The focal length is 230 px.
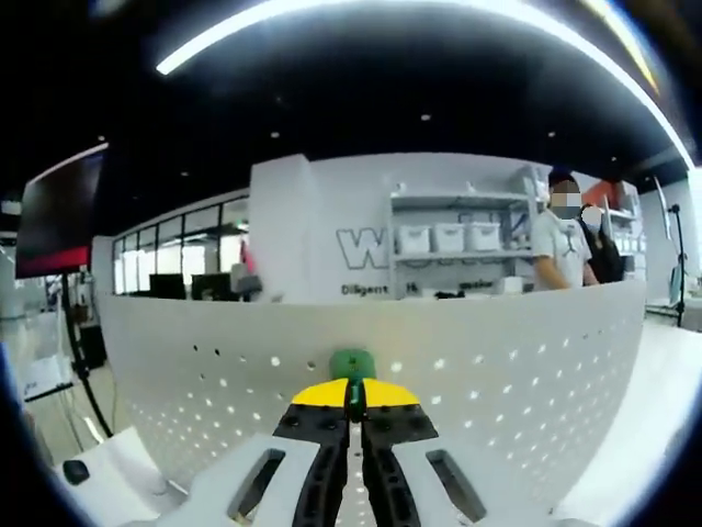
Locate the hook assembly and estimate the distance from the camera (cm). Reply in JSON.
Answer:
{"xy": [352, 363], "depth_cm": 12.4}

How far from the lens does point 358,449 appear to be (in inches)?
5.16

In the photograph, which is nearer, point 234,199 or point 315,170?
point 315,170

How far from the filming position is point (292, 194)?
8.587 feet

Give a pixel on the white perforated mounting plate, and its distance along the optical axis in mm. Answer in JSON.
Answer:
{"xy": [527, 373], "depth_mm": 116}

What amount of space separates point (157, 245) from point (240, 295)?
317.0 cm

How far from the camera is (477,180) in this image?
2.442 meters

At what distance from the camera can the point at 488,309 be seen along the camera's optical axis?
120 millimetres

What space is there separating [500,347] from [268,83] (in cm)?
234.7

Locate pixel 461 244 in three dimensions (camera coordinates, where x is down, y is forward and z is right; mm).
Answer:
(-242, 1914, 943)

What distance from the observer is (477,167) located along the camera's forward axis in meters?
2.437

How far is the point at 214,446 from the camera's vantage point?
15.1 centimetres

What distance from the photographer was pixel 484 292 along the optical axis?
237.5cm

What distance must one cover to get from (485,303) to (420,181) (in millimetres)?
2740

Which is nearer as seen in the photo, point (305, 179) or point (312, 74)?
point (312, 74)

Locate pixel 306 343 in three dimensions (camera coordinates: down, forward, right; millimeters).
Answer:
(43, 134, -29)

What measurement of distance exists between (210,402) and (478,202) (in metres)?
2.547

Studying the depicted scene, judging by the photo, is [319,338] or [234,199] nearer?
[319,338]

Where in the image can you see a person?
(562, 247)

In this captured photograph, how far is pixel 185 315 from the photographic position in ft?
0.486
